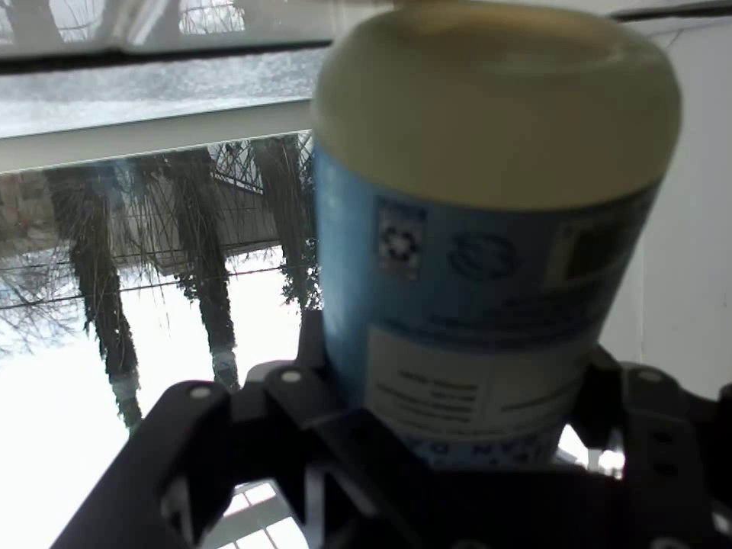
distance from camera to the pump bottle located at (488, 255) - 9.4 centimetres.
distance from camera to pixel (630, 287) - 32.6 centimetres.
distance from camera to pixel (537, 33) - 9.8 centimetres.
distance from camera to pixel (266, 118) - 45.4 centimetres.
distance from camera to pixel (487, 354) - 10.6 centimetres.
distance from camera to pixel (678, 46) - 27.2 centimetres.
